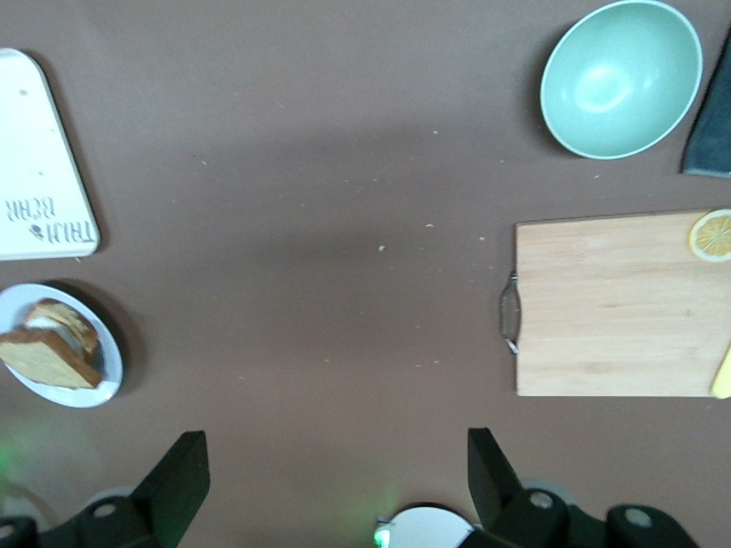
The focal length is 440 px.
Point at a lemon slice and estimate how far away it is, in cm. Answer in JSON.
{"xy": [709, 239], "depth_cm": 47.0}
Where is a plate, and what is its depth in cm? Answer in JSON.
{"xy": [18, 297], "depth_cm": 65.4}
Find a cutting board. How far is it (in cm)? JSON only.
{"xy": [625, 314], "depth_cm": 52.0}
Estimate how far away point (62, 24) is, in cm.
51.7
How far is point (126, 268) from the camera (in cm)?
63.7
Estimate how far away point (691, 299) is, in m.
0.500
